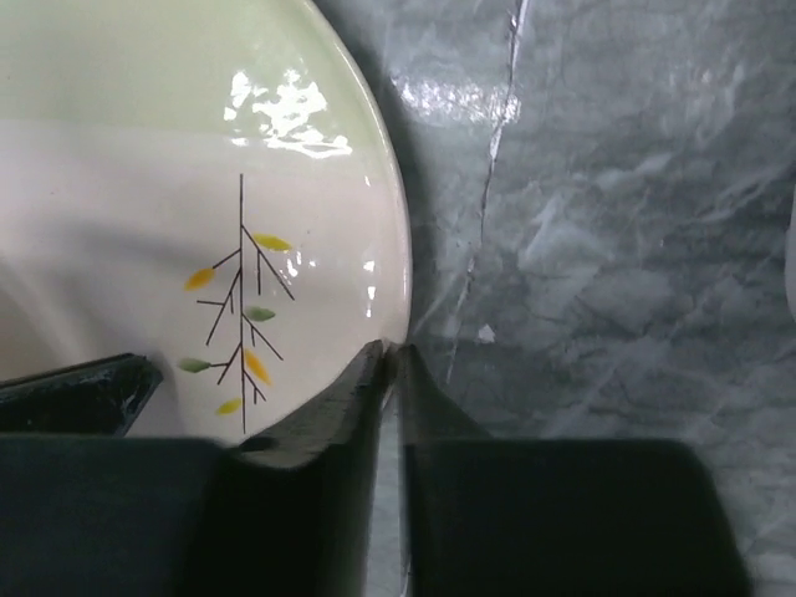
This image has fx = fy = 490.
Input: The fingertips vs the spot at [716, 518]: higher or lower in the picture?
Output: higher
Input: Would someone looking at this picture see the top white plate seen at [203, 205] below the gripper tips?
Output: no
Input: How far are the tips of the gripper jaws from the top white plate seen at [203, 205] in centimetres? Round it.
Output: 8 centimetres
